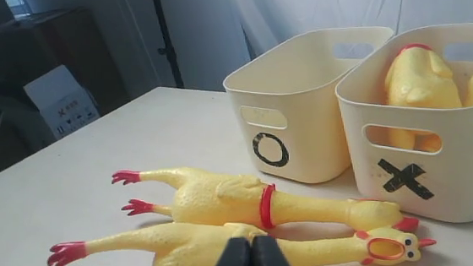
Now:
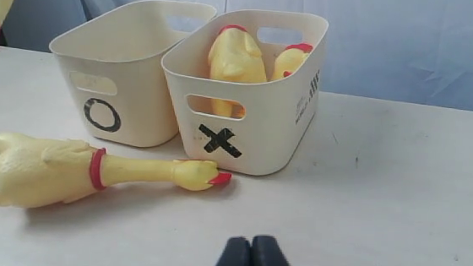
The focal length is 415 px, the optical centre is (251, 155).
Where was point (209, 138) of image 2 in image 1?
[390, 176]
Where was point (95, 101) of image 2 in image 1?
[263, 136]
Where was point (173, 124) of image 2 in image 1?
[345, 159]
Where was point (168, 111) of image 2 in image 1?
[339, 144]
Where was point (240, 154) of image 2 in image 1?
[431, 195]
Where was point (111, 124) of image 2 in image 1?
[279, 159]
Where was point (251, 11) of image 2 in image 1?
[436, 27]
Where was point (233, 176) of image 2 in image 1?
[421, 221]
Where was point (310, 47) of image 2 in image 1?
out of view
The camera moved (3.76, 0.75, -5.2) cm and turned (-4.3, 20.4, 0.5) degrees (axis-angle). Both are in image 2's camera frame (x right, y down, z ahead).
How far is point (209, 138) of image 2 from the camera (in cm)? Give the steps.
Match in image 1: (390, 176)
Lens distortion: small
Without the rotation = (390, 176) rotated by (4.3, -20.4, -0.5) degrees = (237, 144)
Parallax in x = 237 - 209 = 28 px
Pixels from centre = 237 - 251 = -14 px
Depth = (focal length * move right - pixels from centre * move ahead) / parallax = (415 * 3.76 - (-14) * (-5.2)) / 28 = (1560.4 - 72.8) / 28 = 1487.6 / 28 = 53.1 cm
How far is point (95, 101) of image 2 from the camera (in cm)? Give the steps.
Match in image 1: (263, 136)
Lens distortion: small
Without the rotation = (263, 136) rotated by (4.3, -20.4, -0.5) degrees = (109, 103)
Parallax in x = 109 - 95 = 14 px
Pixels from centre = 109 - 251 = -142 px
Depth = (focal length * move right - pixels from centre * move ahead) / parallax = (415 * 3.76 - (-142) * (-5.2)) / 14 = (1560.4 - 738.4) / 14 = 822 / 14 = 58.7 cm
